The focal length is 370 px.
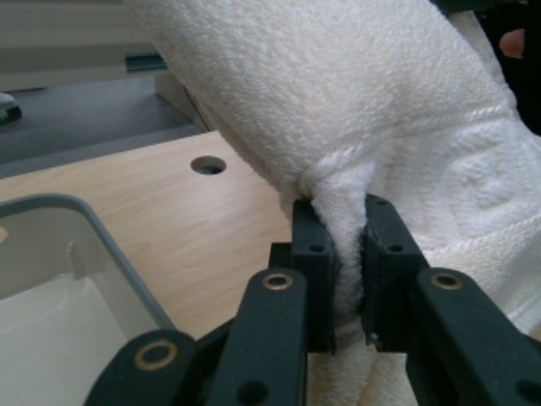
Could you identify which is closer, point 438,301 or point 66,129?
point 438,301

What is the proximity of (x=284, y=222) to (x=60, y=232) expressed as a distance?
232 millimetres

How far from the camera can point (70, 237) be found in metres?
0.328

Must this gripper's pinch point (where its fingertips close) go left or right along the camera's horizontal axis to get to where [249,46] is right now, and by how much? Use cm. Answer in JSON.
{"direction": "left", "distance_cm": 2.4}

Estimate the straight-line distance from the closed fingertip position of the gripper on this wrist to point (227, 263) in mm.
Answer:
289

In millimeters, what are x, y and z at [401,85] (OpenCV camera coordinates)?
(38, -34, 103)

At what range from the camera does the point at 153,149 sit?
0.547 metres

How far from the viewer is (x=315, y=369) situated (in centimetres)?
8.9

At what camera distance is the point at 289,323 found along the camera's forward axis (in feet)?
0.197

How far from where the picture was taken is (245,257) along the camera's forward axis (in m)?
0.397

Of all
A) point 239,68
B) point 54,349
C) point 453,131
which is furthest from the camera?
point 54,349

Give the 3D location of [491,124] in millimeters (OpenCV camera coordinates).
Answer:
(76, -27, 119)

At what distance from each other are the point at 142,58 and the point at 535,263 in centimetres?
154.4

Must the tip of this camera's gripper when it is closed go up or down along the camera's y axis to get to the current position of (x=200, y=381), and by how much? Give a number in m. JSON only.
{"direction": "down", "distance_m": 0.021}

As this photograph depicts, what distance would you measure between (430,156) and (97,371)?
0.286m

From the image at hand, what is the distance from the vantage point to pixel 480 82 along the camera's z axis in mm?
119

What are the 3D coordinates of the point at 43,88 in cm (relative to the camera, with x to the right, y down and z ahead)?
(-114.2, -57.7, 194.6)

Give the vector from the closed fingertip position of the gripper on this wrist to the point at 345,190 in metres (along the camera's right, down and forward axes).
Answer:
(0.000, -0.011, -0.019)

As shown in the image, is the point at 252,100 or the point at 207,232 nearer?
the point at 252,100

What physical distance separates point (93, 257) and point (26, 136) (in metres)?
1.561

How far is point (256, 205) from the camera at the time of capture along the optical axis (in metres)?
0.470

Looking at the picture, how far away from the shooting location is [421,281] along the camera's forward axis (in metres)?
0.069

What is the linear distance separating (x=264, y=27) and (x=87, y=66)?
1.462 meters

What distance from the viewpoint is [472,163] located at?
0.113m

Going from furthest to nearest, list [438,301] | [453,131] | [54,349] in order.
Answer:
[54,349], [453,131], [438,301]

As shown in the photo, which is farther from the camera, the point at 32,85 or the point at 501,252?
the point at 32,85
